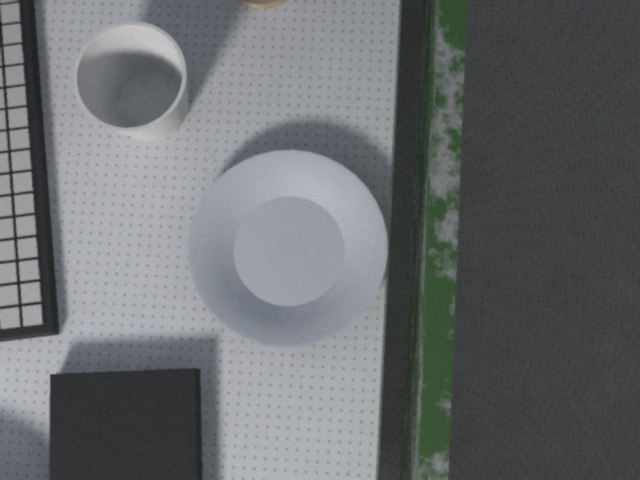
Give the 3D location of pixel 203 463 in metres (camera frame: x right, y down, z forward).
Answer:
(-0.096, 0.183, 0.885)

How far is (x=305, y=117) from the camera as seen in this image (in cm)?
92.6

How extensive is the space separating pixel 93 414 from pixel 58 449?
3.9 centimetres

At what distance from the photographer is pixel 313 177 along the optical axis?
0.904 m

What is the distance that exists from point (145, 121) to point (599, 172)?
876mm

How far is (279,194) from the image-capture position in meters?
0.912

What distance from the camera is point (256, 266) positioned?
90.4 centimetres

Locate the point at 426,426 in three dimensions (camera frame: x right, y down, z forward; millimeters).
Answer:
(73, 127, 736)

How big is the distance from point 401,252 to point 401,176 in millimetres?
115

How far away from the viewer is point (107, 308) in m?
0.910

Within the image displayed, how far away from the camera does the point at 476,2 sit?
1.653m

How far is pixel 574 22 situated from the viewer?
1.638 metres

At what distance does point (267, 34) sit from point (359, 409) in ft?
1.091

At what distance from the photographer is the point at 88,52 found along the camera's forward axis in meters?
0.865

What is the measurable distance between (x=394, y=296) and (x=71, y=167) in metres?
0.747

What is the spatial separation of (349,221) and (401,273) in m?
0.702

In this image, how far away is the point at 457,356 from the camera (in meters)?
1.569

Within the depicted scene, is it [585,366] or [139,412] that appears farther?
[585,366]

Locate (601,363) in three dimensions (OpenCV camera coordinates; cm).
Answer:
(40.6, 17.8, 155.5)

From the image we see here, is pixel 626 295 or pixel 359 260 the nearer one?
pixel 359 260
